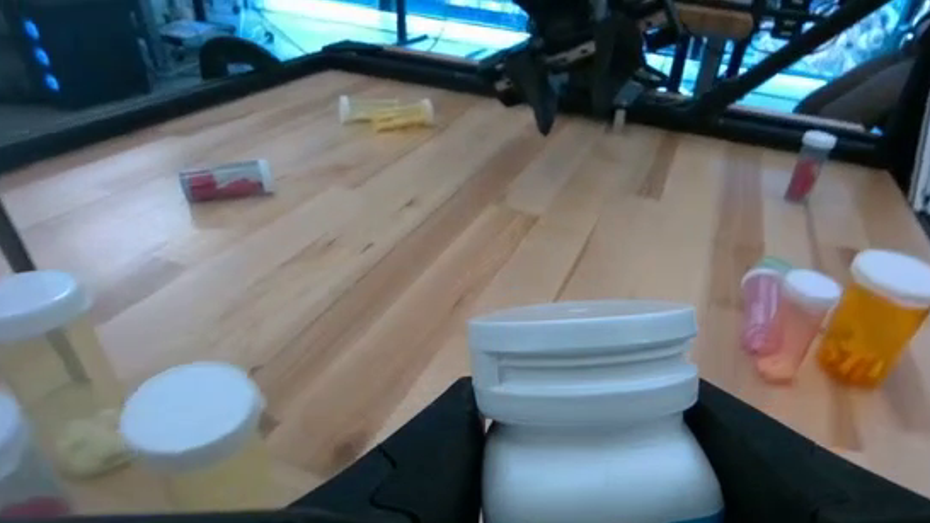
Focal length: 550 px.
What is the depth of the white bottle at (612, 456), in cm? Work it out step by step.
Real span ~ 3.3 cm
Endpoints: (485, 467), (700, 450)
Span in pixels = sqrt((700 - 485)**2 + (467 - 450)**2) = 216 px
Depth = focal length * real span / span in pixels = 550 * 3.3 / 216 = 8.4 cm
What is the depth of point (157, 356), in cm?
28.3
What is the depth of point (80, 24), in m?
2.79
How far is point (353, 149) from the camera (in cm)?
53.3
